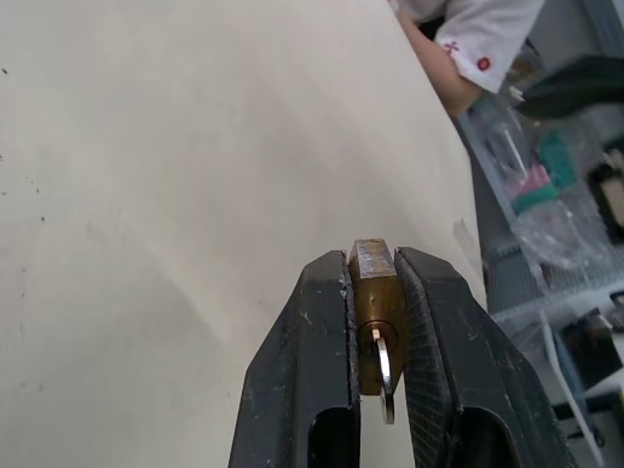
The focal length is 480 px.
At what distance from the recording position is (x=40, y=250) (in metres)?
0.102

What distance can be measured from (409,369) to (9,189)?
3.52 inches

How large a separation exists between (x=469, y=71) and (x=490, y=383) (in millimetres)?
850

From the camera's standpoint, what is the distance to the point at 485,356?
6.6cm

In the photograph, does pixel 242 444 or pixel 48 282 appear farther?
pixel 48 282

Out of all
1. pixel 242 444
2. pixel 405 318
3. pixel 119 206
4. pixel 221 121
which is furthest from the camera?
pixel 221 121

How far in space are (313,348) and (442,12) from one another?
91.8 centimetres

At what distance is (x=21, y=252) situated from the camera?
0.099 meters

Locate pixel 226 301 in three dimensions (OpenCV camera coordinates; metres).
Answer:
(-0.024, 0.019, 0.135)

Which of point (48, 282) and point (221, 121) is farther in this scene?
point (221, 121)

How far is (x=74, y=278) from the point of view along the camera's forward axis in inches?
4.13

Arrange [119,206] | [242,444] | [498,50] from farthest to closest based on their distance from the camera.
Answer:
[498,50]
[119,206]
[242,444]

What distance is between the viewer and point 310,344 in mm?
68

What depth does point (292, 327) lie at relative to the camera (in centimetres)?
7.5

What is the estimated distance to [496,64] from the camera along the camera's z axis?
817 millimetres

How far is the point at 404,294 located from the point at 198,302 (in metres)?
0.062

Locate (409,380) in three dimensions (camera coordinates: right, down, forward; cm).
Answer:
(1.7, 2.5, 8.1)

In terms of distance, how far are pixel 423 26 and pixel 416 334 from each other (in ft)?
2.946

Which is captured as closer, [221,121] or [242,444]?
[242,444]

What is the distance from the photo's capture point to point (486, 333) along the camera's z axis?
7.0 centimetres

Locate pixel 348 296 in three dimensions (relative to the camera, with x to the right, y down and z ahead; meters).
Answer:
(0.006, 0.010, 0.079)

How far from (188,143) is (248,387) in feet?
0.343

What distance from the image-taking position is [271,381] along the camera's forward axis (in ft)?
0.217
